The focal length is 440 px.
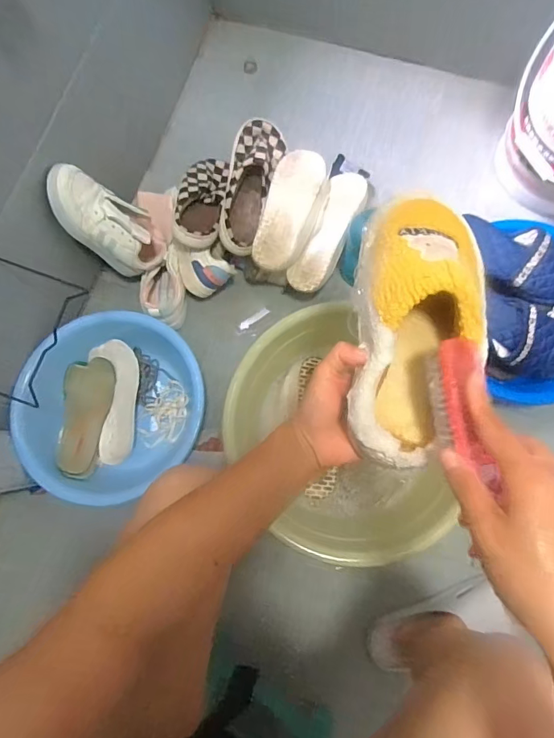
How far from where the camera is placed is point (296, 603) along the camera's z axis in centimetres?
79.2

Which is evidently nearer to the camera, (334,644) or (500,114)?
(334,644)

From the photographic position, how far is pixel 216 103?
3.217ft

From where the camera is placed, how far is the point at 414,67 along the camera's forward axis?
97.1 cm

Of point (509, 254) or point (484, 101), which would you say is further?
point (484, 101)

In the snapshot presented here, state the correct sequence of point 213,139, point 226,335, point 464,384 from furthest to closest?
1. point 213,139
2. point 226,335
3. point 464,384

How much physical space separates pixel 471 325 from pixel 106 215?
62.5cm

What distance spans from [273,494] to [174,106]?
938 millimetres

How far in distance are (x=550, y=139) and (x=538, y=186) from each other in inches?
5.12

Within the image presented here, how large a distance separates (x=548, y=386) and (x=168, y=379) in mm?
706

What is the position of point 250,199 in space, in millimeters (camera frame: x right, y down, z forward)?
(-51, -326, 819)

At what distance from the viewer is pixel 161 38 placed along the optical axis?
85.6 cm

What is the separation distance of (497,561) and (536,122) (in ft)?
2.650

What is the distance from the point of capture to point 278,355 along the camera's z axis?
0.728 meters

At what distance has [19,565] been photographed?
82.9 centimetres

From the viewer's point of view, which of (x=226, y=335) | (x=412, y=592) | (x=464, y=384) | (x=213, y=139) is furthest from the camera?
(x=213, y=139)

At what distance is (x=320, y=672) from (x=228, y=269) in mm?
721

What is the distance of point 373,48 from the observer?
3.437ft

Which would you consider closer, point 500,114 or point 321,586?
point 321,586

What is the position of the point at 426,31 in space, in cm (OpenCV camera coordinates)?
(36.3, -82.1, 101.4)

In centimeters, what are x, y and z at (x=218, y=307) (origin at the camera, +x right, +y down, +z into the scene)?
(-12.0, -12.8, 89.3)

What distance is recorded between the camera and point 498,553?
10.04 inches

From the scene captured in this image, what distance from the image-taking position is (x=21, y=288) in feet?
2.336
